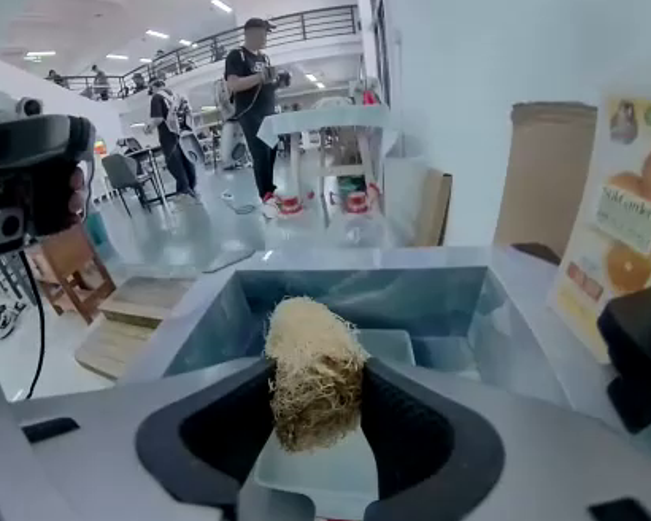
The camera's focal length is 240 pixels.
<question>farther from camera: the spot at pixel [299, 84] or the spot at pixel [297, 167]?</question>
<answer>spot at pixel [299, 84]</answer>
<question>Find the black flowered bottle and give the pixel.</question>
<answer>can't see any black flowered bottle</answer>
